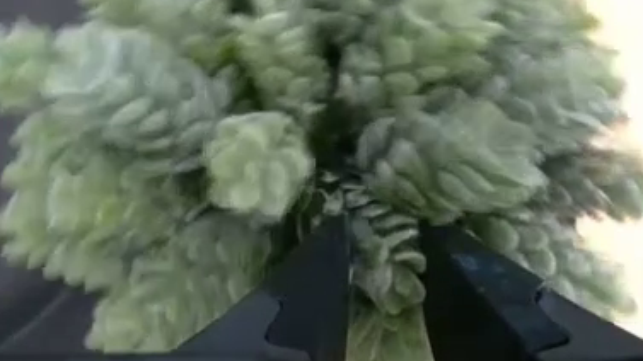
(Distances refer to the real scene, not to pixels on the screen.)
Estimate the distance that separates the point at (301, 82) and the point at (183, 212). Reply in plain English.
Close to 0.033m.
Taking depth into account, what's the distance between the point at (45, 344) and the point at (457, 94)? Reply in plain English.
The distance is about 0.205m.
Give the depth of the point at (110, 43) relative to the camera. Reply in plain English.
I'd estimate 0.104m.
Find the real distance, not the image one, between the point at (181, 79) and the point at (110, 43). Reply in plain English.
Close to 0.016m.
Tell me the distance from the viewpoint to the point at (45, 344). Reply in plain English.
Estimated at 0.228m.
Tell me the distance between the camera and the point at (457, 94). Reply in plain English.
The point at (457, 94) sits about 0.095m away.
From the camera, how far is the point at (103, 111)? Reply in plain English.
Looks like 0.103m.
